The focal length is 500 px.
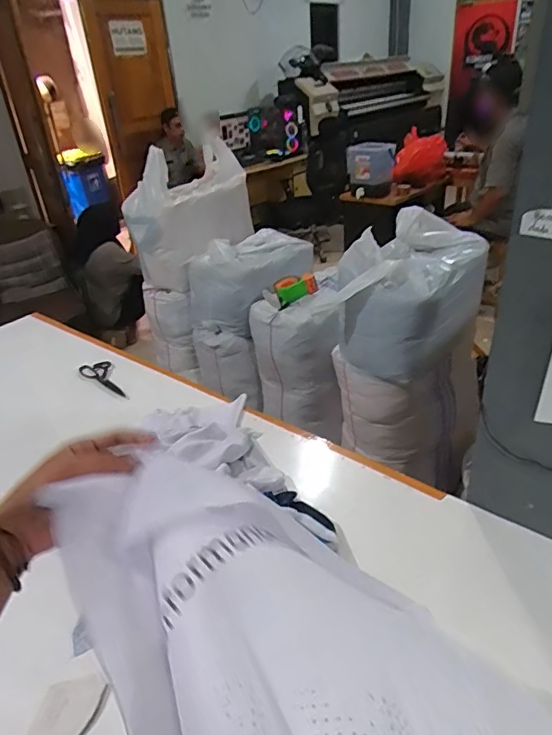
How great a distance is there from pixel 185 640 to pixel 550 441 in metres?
0.569

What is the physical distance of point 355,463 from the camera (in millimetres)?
940

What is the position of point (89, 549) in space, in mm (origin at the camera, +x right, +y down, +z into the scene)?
(-149, 146, 401)

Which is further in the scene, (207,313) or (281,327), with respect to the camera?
(207,313)

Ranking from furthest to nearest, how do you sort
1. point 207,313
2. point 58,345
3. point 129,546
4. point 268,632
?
point 207,313 > point 58,345 > point 129,546 > point 268,632

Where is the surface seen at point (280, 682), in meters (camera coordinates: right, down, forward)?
(0.003, 0.200, 0.319)

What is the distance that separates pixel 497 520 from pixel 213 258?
1245mm

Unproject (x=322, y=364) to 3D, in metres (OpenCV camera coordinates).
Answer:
(0.149, -0.011, 1.604)

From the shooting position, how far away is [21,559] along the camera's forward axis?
44.3cm

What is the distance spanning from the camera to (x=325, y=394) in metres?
1.630

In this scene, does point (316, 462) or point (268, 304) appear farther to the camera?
point (268, 304)

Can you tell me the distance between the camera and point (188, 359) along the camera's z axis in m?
2.090

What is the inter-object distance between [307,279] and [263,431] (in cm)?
76.6

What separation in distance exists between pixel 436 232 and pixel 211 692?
1465 millimetres

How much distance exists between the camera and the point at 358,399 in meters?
1.567

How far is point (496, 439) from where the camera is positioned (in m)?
0.744

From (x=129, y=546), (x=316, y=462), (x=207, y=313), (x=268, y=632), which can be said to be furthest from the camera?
(x=207, y=313)

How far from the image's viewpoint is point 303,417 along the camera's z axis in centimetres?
170.6

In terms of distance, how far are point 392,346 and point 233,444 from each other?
669 millimetres

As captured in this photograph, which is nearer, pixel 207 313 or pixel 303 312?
pixel 303 312

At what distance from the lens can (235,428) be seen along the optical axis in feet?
3.445

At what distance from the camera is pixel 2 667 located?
640 millimetres

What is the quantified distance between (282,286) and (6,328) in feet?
2.953
